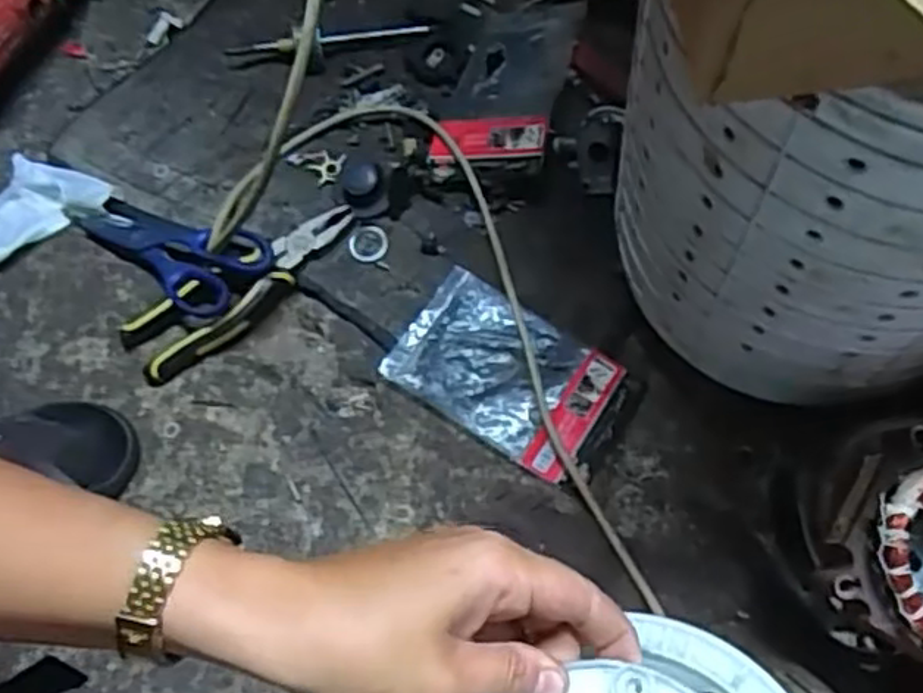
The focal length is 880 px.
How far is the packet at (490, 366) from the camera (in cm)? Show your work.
Opposite edges: (414, 318), (611, 438)
Physical size ≈ 17.1 cm
Size in pixels = sqrt((611 - 414)^2 + (438 - 318)^2) = 231 px
Distance from the camera = focal length * physical size / size in pixels = 880 * 17.1 / 231 = 65.1 cm
